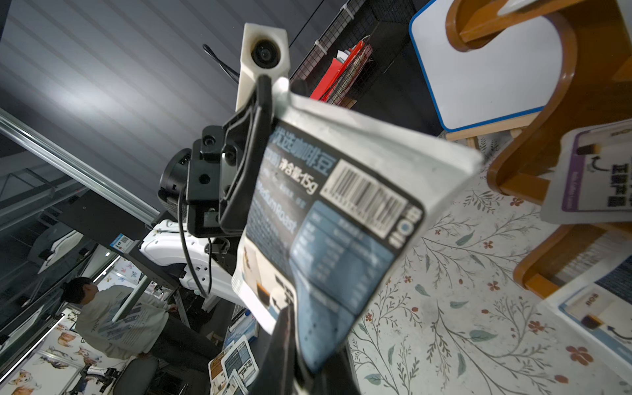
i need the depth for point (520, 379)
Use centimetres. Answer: 24.2 centimetres.
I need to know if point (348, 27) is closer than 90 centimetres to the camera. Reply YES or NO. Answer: YES.
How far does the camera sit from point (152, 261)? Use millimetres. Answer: 363 millimetres.
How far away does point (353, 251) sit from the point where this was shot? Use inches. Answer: 2.4 inches.
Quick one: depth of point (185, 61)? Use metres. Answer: 0.529 metres.
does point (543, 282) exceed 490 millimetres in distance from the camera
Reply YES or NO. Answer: NO.
